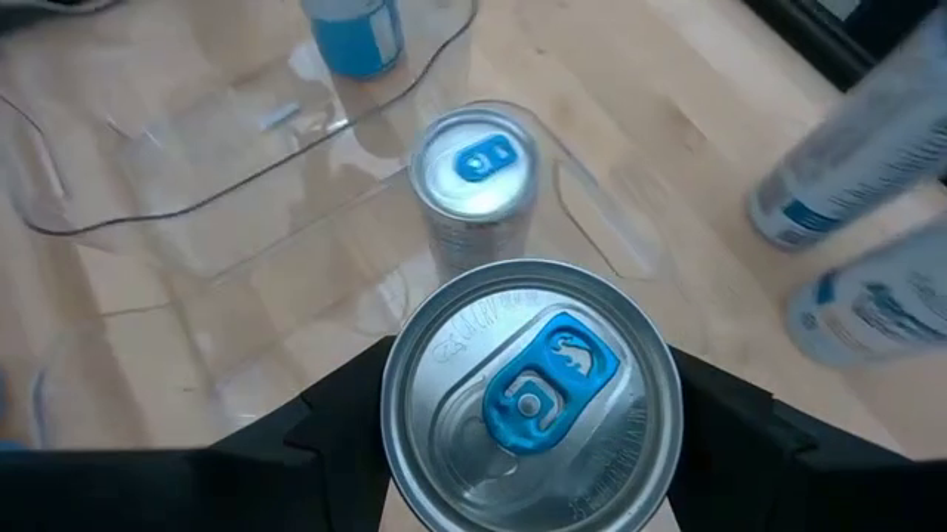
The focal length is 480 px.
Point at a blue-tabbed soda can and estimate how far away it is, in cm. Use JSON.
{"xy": [357, 24], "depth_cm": 31.5}
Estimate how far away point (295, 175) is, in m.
0.346
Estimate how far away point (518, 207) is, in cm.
18.2
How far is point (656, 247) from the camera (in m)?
0.321
